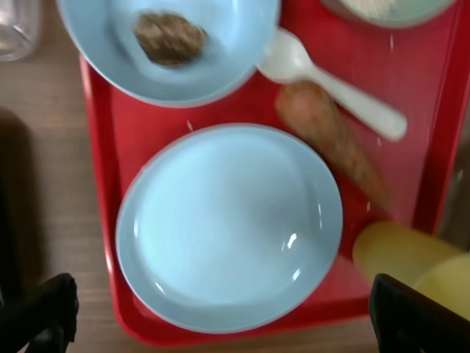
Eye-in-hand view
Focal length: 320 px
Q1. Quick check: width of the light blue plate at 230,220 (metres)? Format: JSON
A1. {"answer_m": 0.182}

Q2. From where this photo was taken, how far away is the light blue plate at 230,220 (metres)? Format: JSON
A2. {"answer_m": 0.270}

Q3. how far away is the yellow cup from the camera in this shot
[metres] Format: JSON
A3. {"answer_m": 0.221}

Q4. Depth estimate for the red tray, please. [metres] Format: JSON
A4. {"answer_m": 0.257}

